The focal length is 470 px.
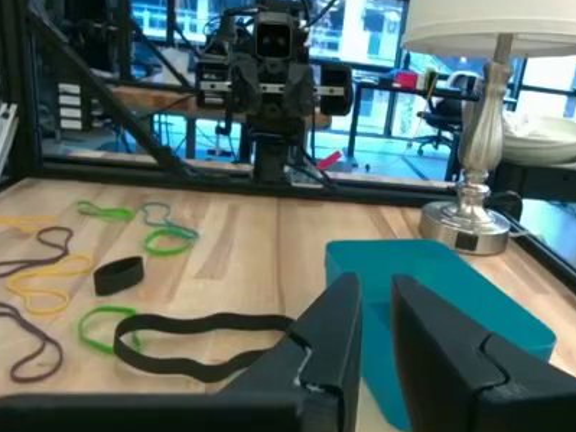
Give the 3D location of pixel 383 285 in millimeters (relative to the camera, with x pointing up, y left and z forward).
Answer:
(-70, -97, 469)

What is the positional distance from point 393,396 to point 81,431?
307 mm

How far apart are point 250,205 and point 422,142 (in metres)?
4.400

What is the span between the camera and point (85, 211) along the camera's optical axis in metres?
0.636

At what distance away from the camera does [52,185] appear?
72.2 cm

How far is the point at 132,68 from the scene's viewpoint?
206.4 cm

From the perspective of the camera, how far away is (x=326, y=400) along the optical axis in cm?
5.3

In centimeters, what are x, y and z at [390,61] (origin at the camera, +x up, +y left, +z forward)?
(164.9, -110.1, 492.4)

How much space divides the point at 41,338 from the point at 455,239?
0.479m

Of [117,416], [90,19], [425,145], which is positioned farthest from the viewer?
[425,145]

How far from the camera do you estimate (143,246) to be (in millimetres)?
558

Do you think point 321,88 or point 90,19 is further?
point 90,19

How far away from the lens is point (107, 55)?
7.090 feet

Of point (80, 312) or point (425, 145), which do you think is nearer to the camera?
point (80, 312)

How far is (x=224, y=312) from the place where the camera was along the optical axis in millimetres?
425

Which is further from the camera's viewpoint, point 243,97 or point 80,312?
point 243,97

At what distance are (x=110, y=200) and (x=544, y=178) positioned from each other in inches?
44.44

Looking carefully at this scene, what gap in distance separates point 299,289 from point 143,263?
16.8cm

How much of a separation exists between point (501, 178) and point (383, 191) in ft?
2.159

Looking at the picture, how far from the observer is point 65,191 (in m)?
0.701

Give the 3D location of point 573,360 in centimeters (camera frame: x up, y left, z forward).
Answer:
(-13.2, -26.1, 40.0)

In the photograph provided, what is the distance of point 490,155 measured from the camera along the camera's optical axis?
607 mm

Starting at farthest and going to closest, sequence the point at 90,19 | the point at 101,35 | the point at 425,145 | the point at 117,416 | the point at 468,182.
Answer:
the point at 425,145 > the point at 90,19 > the point at 101,35 > the point at 468,182 > the point at 117,416
